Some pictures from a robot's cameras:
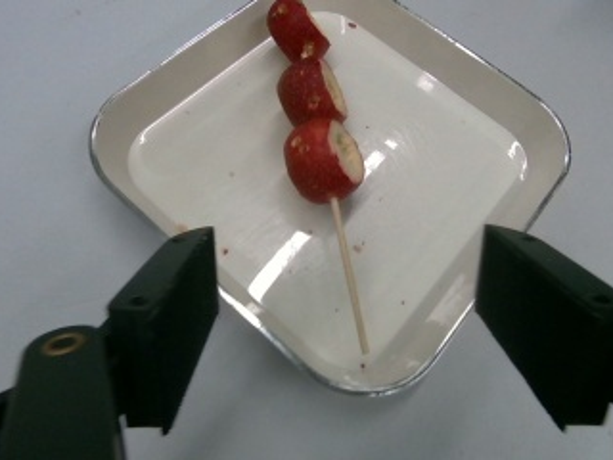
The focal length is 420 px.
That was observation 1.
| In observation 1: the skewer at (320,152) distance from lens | 6in |
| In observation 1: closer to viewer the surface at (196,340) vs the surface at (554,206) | the surface at (196,340) |
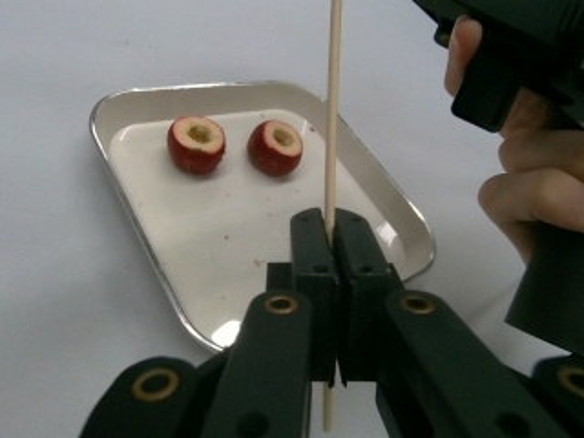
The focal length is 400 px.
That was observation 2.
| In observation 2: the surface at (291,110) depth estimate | 11in |
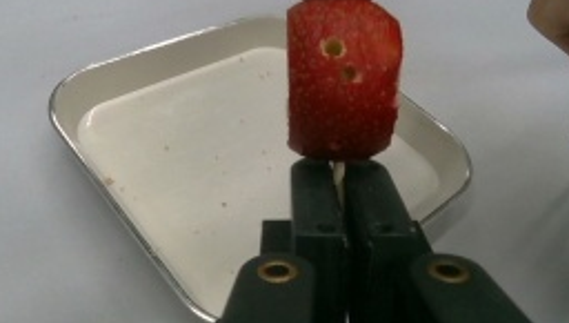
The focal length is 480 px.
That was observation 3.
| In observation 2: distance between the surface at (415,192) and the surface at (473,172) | 3in |
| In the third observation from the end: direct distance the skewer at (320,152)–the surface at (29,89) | 5in |
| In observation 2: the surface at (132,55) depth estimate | 10in |
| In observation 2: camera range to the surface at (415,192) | 11in |
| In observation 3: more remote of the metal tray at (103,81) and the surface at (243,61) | the surface at (243,61) |
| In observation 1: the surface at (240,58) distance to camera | 8in |
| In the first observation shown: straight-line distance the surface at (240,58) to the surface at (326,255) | 4in |
